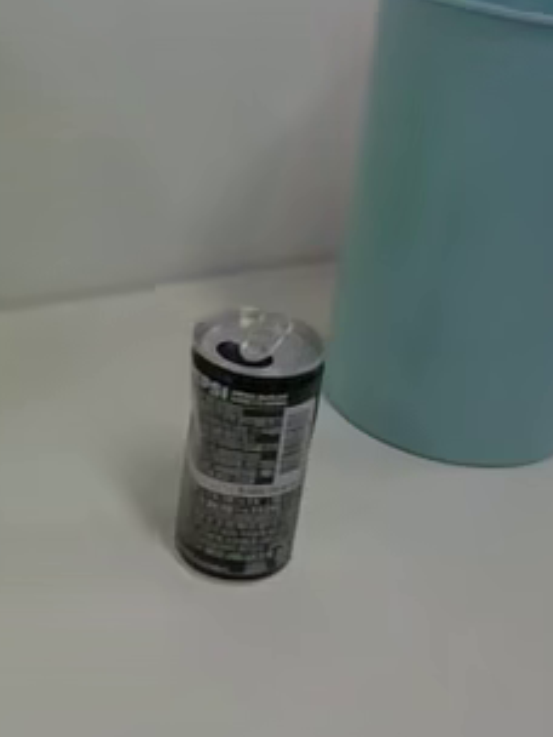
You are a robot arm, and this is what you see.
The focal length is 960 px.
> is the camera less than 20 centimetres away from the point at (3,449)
Nope
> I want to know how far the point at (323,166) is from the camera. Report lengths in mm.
Around 681 millimetres
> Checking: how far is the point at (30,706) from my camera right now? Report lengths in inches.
Around 12.8 inches
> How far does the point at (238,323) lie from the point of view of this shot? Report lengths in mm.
Around 382 millimetres
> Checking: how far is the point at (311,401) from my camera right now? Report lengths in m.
Around 0.367 metres
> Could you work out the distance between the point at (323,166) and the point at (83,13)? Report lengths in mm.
Around 207 millimetres
